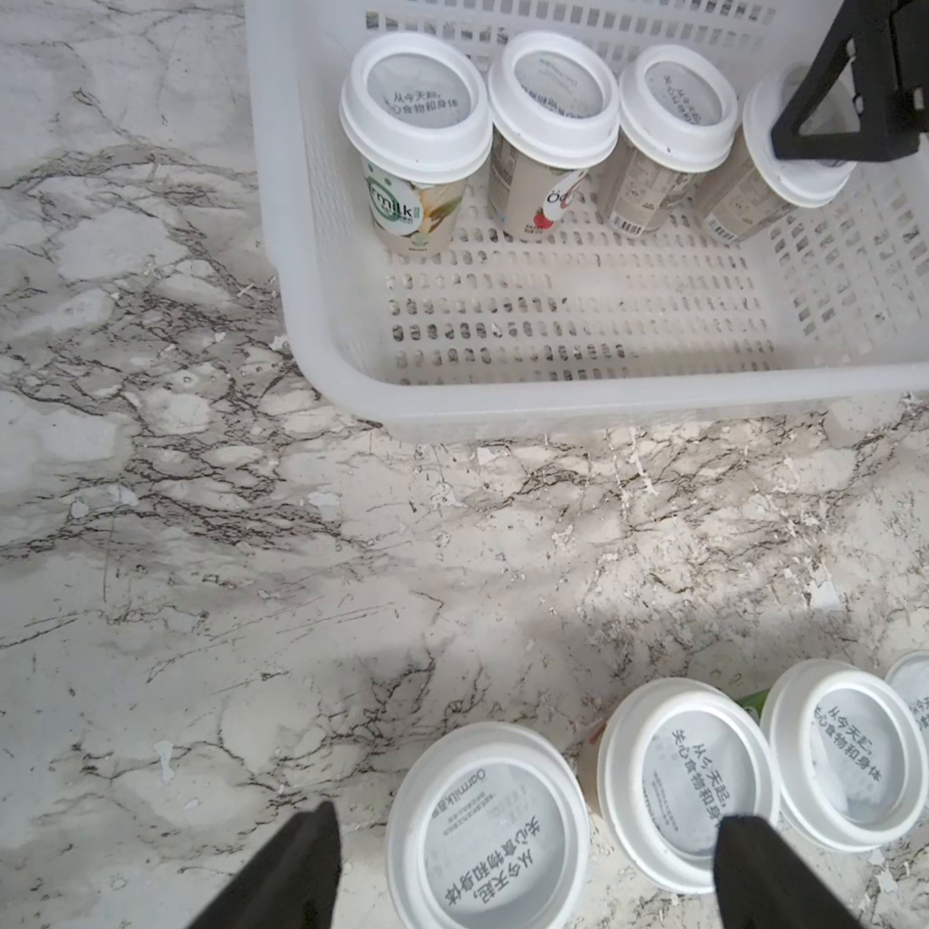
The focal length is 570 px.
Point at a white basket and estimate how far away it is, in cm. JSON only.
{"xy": [582, 329], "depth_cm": 35.2}
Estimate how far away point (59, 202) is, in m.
0.296
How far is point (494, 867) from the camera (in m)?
0.186
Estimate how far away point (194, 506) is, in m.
0.269
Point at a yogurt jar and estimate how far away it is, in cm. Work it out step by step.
Pixel: (412, 107)
Edge pixels: (360, 159), (490, 117)
Size in the image = √((490 − 360)² + (159 − 117)²) = 137 px
Physical size ≈ 6.3 cm
Distance from the camera = focal length × physical size / size in the image = 570 × 6.3 / 137 = 26.2 cm
